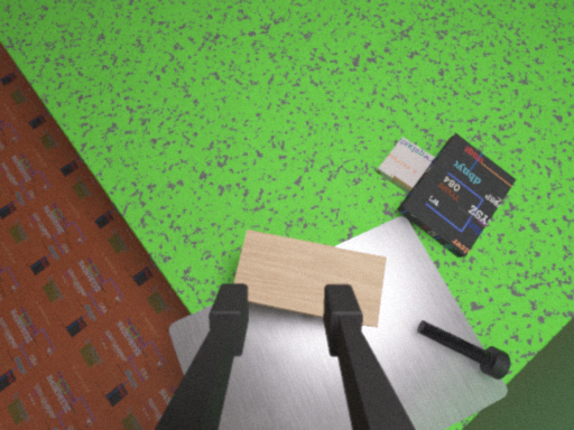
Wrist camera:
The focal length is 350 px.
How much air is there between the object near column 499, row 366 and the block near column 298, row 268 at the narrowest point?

8.1 centimeters

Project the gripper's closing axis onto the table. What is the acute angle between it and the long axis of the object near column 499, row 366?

26 degrees

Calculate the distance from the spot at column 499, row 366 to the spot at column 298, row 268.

29.7 centimeters

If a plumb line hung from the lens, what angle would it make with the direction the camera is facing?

17 degrees

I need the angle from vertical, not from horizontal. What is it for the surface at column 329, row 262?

90 degrees

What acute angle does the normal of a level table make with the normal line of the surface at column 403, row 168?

0 degrees

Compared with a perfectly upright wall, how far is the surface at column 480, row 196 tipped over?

81 degrees

